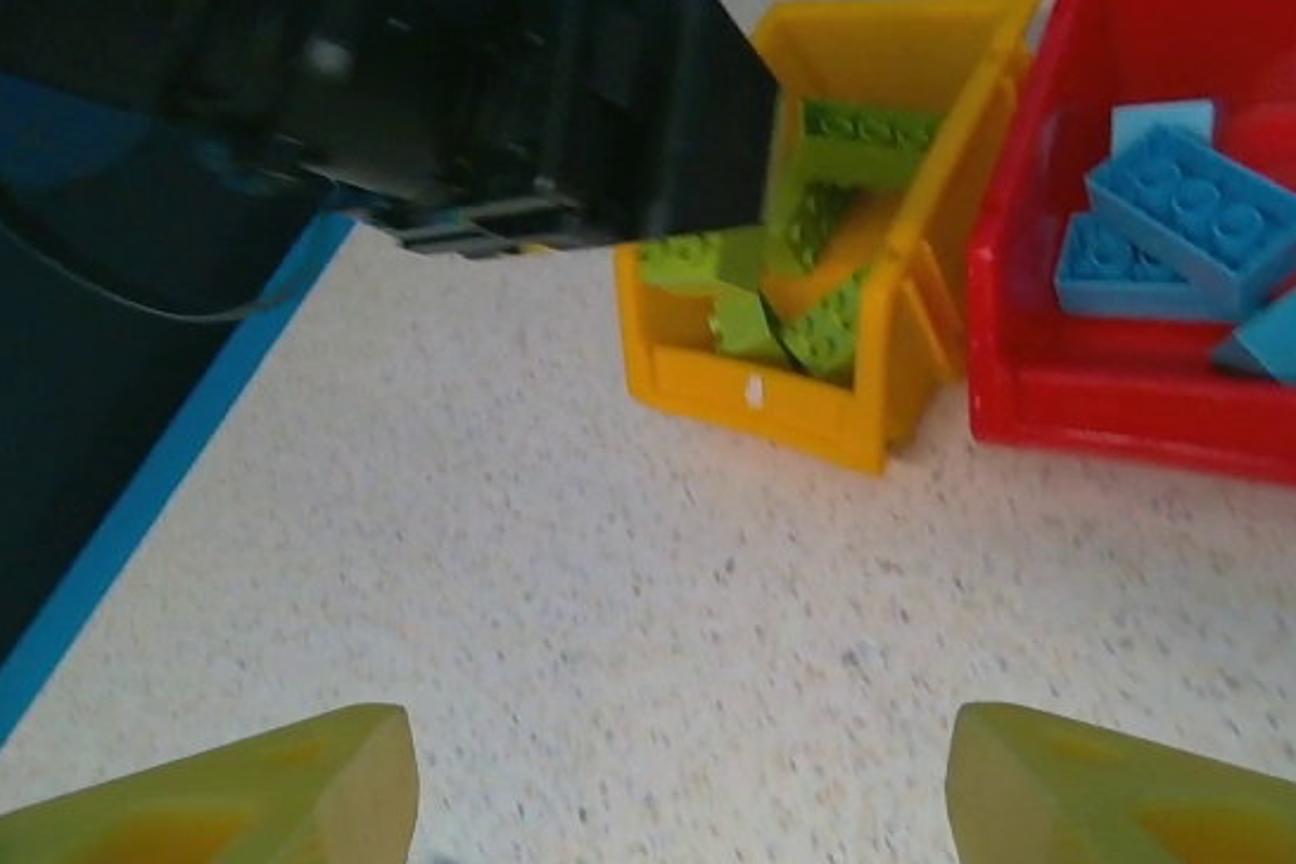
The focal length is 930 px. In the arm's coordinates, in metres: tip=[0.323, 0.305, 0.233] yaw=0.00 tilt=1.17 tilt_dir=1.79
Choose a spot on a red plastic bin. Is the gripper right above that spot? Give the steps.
Red plastic bin: at (1019, 302)
Where the gripper would land: below the picture
Gap right in the picture ≈ 0.042 m
Gap up in the picture ≈ 0.181 m
Picture right, in the arm's axes = (cos(yaw), sin(yaw)) = (cos(0.00), sin(0.00)) = (1.000, 0.000)
Picture up, in the arm's axes = (-sin(yaw), cos(yaw)) = (0.000, 1.000)
Move = gap right · picture right + gap up · picture up = 0.042 · (1.000, 0.000) + 0.181 · (0.000, 1.000) = (0.042, 0.181) m
New position = tip + move = (0.323, 0.305) + (0.042, 0.181) = (0.365, 0.486) m
Distance to move = √(0.042² + 0.181²) = 0.186 m
Lined up (within 0.02 m)? 0.186 ≥ 0.02, so no
